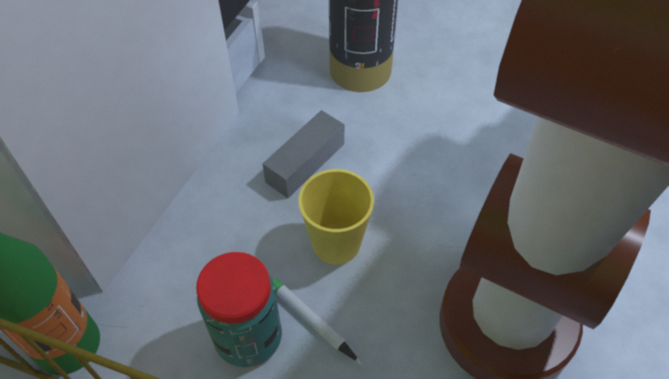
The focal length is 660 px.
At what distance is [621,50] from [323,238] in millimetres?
411

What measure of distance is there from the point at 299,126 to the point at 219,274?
275 millimetres

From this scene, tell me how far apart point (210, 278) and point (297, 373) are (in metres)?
0.135

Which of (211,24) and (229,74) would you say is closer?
(211,24)

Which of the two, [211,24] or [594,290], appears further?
[211,24]

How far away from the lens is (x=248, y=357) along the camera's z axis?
578mm

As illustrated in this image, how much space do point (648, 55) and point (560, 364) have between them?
409mm

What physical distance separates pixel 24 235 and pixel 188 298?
0.522ft

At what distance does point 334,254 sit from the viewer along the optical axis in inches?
25.14

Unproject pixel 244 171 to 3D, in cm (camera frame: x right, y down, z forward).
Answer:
(-9.8, -1.9, 72.8)

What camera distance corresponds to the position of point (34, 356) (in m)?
0.564

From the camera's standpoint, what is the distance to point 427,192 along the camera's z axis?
0.712m

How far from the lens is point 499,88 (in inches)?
10.33

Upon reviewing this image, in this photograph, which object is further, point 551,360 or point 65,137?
point 551,360

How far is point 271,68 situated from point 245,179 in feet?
0.553

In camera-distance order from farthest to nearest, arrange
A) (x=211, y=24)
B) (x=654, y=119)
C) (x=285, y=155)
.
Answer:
(x=285, y=155), (x=211, y=24), (x=654, y=119)

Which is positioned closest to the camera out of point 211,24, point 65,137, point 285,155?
point 65,137

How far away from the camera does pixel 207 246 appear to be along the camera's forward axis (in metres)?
0.675

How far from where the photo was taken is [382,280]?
65.2 centimetres

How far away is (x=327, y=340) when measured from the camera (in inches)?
24.03

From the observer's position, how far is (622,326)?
624 millimetres

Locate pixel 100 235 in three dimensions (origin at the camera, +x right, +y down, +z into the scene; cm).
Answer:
(-21.3, 4.2, 60.5)

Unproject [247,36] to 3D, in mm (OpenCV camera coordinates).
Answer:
(-99, -174, 756)
